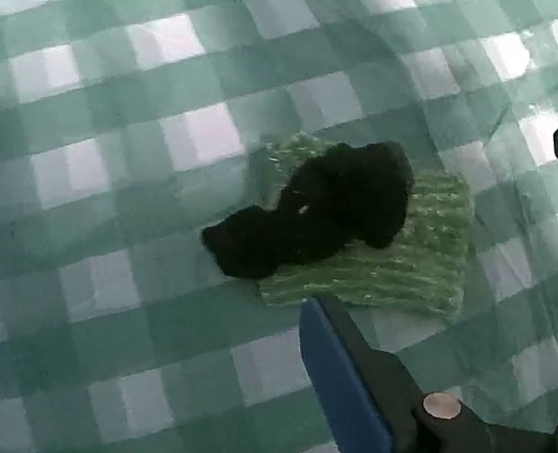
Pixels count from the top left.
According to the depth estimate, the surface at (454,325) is 266 mm from the camera.
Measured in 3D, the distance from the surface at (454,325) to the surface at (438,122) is 110 mm.
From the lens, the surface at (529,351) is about 271 mm away.
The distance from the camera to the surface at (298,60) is 281 mm.
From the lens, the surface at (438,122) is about 288 mm away.
